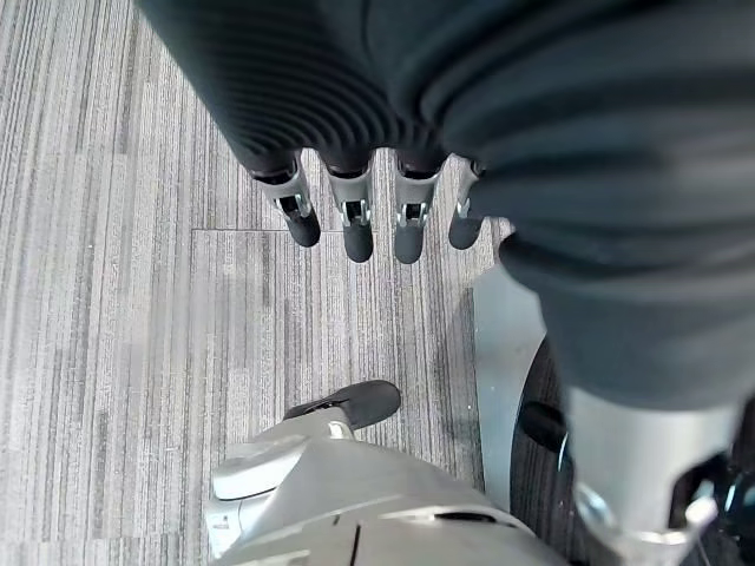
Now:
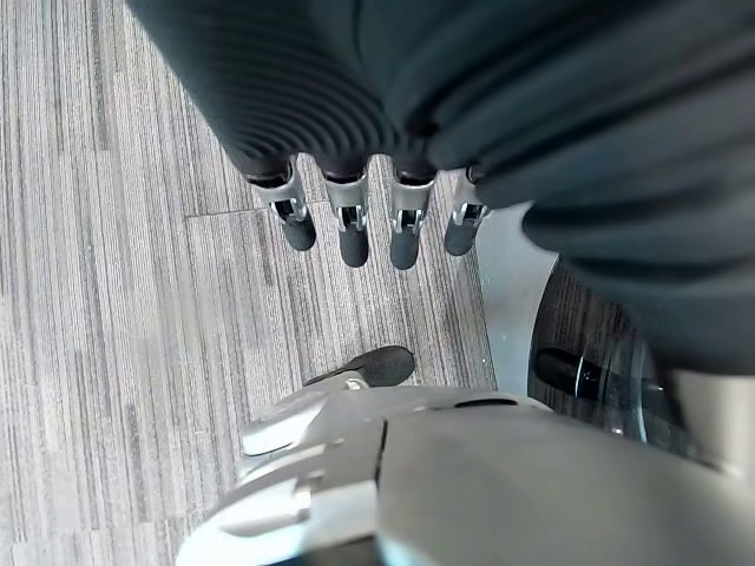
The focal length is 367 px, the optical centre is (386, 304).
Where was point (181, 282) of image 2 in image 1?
[177, 292]
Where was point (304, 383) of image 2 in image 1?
[287, 412]
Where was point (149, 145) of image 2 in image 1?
[168, 156]
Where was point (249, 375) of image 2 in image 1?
[231, 395]
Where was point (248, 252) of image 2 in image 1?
[249, 271]
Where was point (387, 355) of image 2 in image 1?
[374, 390]
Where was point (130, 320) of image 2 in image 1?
[119, 324]
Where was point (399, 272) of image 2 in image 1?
[396, 309]
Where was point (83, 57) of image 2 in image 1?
[116, 63]
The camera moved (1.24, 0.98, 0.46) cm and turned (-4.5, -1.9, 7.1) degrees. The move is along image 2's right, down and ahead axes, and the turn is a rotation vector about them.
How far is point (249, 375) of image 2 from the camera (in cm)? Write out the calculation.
Same point in image 1: (231, 395)
Lens distortion: small
Without the rotation = (231, 395) rotated by (4.5, 1.9, -7.1) degrees = (258, 381)
Disparity in x = 258 - 249 = 9 px, too small to triangulate
Depth by eye ≈ 55.4 cm
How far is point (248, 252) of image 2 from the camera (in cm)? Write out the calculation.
Same point in image 1: (249, 271)
Lens distortion: small
Without the rotation = (249, 271) rotated by (4.5, 1.9, -7.1) degrees = (257, 259)
Disparity in x = 257 - 248 = 9 px, too small to triangulate
Depth by eye ≈ 57.2 cm
